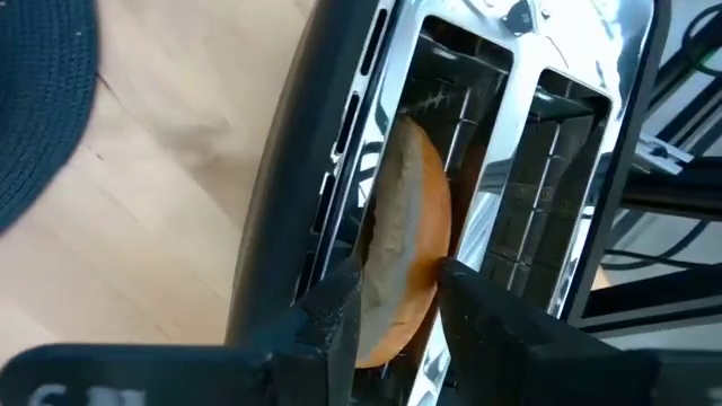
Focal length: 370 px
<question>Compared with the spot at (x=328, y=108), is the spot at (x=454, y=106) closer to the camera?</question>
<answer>no</answer>
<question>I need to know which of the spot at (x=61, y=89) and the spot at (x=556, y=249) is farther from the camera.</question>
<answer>My answer is the spot at (x=61, y=89).</answer>
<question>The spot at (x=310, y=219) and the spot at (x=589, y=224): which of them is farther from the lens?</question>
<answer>The spot at (x=589, y=224).</answer>
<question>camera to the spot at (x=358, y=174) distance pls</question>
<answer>Its depth is about 4.5 inches.</answer>
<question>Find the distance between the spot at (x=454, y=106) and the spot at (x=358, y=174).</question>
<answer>Around 2.1 inches, point to point.</answer>
